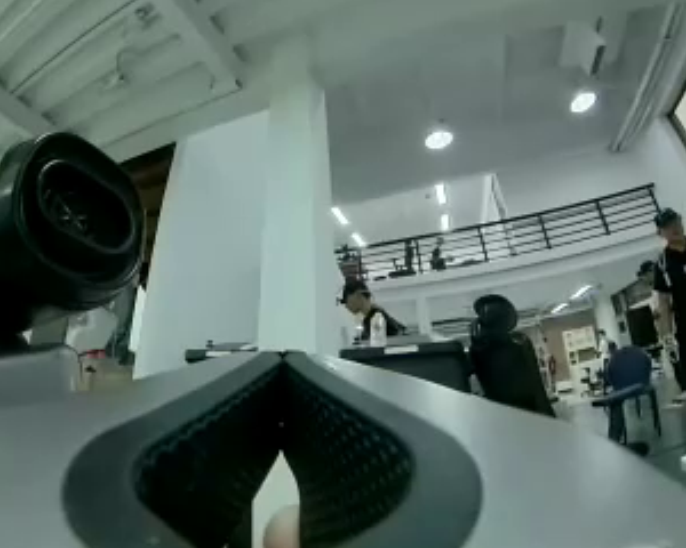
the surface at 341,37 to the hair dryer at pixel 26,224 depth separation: 151 cm.
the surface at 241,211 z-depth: 192 cm.
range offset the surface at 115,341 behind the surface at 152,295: 48 cm.
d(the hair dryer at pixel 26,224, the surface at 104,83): 265 cm.
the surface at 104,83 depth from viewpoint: 182 cm.
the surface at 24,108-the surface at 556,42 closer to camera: The surface at 24,108.
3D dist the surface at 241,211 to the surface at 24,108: 208 cm.
